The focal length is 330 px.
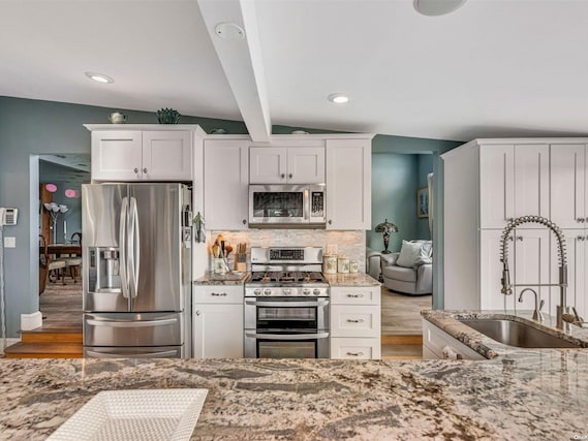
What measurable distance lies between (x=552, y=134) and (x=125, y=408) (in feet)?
13.7

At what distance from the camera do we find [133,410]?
2.78 feet

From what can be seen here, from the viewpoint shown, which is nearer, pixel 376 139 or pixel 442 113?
pixel 442 113

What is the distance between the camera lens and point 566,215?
3.16 metres

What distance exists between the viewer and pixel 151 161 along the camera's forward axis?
3.00 meters

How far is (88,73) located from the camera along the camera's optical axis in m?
2.69

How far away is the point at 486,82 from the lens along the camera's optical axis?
7.58 feet

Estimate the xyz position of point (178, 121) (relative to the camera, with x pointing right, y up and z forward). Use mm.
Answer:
(-1219, 1042, 3419)

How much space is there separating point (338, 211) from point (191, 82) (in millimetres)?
1778

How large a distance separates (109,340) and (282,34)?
2.69 m

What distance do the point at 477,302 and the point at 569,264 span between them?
87 cm

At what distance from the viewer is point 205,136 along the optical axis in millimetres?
3282

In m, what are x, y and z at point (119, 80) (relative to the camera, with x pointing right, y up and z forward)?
(-1.49, 1.20, 2.76)

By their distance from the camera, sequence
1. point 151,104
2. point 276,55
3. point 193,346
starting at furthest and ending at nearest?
1. point 151,104
2. point 193,346
3. point 276,55

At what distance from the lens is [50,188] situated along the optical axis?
7443 millimetres

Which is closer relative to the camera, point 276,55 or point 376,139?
point 276,55

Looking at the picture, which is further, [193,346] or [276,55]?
[193,346]

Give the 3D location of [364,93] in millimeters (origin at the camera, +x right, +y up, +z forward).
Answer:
(543, 991, 2602)

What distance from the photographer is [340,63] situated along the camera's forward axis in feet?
6.99

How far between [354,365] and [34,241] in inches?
157

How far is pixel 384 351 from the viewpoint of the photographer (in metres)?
3.60

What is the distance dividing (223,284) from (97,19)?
82.2 inches

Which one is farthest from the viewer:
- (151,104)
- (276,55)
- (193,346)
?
(151,104)
